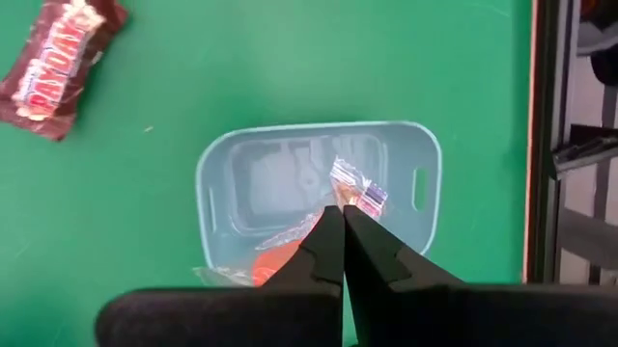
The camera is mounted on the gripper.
What's the 3D distance the spot at [190, 147] to the teal tray at pixel [217, 168]?
A. 2.7 inches B. 0.8 inches C. 0.5 inches D. 1.5 inches

D

What's the 3D distance the spot at [116, 312] to the spot at [608, 144]?
A. 4.5 inches B. 8.2 inches C. 14.9 inches

C

What's the 3D distance the spot at [422, 71] to the spot at [293, 195]?
A. 3.3 inches B. 5.7 inches

B

What's the 3D distance the spot at [487, 163] to the spot at [590, 54]?
A. 4.8 inches B. 2.4 inches

A

Is the spot at [293, 195] farther from the camera than the teal tray at pixel [217, 168], or is it the other way around?
A. the spot at [293, 195] B. the teal tray at pixel [217, 168]

A

Find out if the spot at [608, 144] is farther than 20 inches from the camera
A. Yes B. No

B

